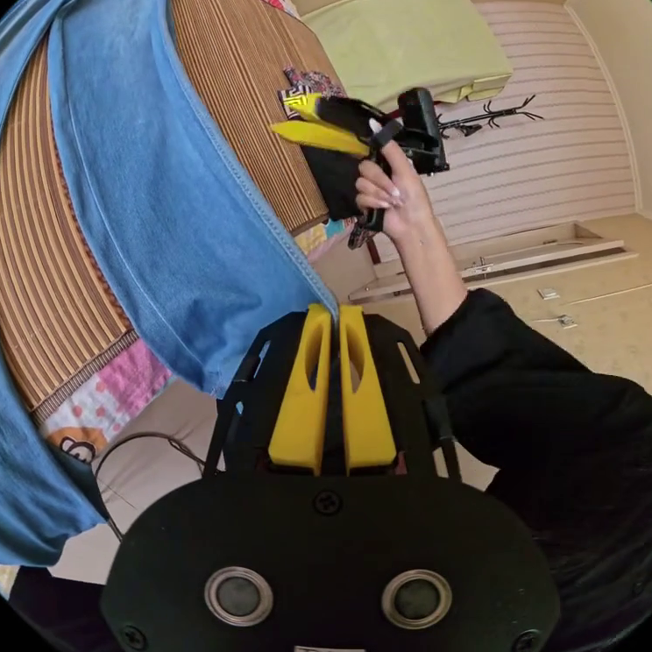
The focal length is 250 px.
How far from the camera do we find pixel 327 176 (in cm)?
52.3

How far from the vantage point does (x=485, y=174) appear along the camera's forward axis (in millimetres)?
1472

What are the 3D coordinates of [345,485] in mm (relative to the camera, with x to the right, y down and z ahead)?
(4, 37, 51)

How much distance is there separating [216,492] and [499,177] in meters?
2.312

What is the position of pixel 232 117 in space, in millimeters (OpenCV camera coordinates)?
(-167, -351, 312)

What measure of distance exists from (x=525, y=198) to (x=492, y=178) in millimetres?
338

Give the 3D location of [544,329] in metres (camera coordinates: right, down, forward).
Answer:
(0.951, 0.032, 0.816)

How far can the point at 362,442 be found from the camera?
0.219 feet

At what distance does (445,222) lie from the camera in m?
1.858

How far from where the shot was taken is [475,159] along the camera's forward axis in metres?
1.427

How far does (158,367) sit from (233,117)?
40.8 centimetres

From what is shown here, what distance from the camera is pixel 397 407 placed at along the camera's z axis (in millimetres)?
75

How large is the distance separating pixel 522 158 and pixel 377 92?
4.062 feet

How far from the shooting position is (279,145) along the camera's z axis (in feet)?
1.383

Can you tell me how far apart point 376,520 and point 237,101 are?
1.827 ft

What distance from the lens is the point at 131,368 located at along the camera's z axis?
193 mm

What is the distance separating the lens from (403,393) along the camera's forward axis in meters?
0.079
